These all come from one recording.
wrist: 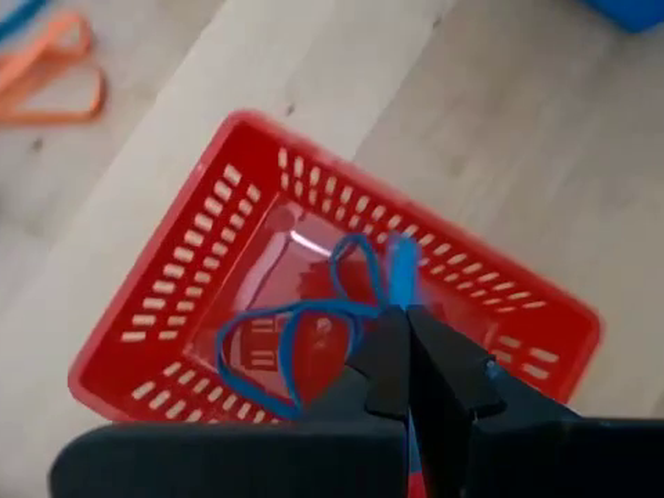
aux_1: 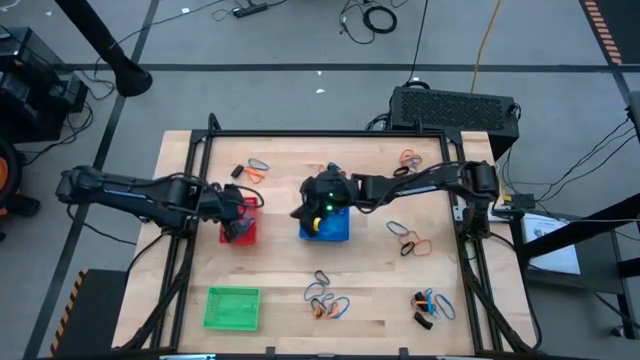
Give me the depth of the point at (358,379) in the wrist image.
Somewhere near 6.7 centimeters.

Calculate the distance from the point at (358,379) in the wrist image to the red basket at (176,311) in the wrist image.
Looks like 14.0 centimeters.

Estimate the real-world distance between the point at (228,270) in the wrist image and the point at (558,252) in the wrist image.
Around 15.7 centimeters.

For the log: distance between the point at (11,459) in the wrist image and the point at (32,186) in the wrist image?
They're about 12.4 centimeters apart.

